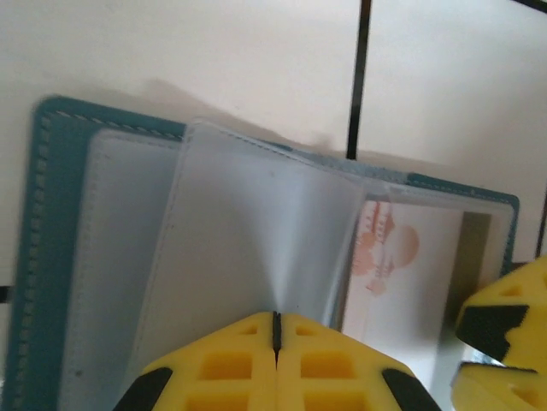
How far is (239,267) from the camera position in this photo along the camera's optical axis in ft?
0.295

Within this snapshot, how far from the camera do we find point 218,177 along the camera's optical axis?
0.085 meters

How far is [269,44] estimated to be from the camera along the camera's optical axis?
8.9cm

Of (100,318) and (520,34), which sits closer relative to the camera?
(100,318)

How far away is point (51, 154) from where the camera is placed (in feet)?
0.236

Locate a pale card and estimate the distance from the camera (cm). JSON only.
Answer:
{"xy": [402, 265], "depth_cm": 9.9}

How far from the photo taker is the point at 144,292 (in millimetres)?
83

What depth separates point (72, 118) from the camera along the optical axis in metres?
0.072

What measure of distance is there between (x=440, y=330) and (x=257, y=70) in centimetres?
9.8

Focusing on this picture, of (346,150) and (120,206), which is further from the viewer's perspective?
(346,150)

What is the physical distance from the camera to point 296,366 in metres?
0.066

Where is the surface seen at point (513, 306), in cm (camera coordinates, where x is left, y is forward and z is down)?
(-6.9, 9.6, 2.8)

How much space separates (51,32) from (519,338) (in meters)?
0.145

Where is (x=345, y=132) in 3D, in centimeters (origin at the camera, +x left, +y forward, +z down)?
(-2.2, 10.1, -2.2)

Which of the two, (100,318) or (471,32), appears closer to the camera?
(100,318)

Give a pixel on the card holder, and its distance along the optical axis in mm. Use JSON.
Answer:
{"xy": [43, 223], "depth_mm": 73}

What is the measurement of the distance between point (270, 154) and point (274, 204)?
0.044 ft

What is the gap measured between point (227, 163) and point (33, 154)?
42 mm

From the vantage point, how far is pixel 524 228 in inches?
5.42
